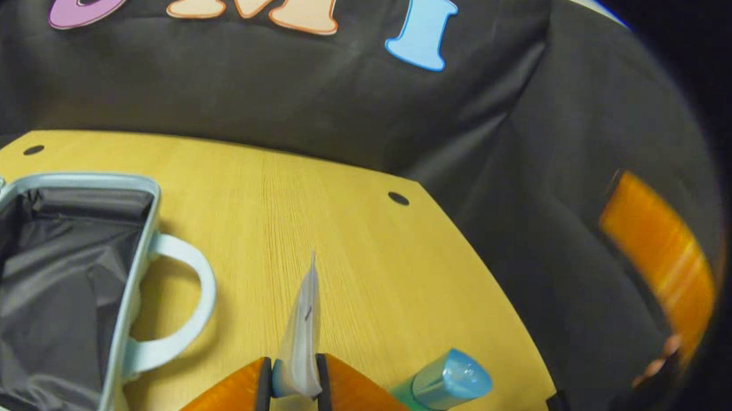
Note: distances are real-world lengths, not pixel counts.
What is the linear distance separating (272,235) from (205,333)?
0.185 m

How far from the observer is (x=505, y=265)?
810mm

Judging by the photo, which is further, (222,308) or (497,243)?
(497,243)

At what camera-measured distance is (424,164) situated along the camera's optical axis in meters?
0.789

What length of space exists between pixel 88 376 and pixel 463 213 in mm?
922

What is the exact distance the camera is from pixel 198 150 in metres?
0.502

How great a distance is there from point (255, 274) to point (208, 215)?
0.132m

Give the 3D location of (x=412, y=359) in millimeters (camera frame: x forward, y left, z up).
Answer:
(271, -62, -189)

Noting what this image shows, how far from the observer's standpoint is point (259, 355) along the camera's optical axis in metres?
0.206

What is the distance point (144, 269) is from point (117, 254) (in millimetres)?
77

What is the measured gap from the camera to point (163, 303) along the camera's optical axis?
203 millimetres

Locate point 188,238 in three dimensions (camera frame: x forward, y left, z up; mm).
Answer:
(294, 213, -41)

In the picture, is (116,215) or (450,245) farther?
(450,245)

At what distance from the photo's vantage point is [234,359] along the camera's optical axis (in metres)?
0.191

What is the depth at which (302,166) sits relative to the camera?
1.961 feet

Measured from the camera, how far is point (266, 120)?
1.844 feet

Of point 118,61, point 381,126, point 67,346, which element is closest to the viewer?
point 67,346

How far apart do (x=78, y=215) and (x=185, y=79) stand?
38.0cm

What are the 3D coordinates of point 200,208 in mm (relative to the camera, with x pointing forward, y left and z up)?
(353, 231, 2)

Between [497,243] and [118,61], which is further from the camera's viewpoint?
[497,243]

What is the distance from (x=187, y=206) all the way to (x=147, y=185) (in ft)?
0.352

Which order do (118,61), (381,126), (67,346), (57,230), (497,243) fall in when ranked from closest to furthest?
(67,346), (57,230), (118,61), (381,126), (497,243)

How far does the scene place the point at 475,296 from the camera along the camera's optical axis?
1.417 ft
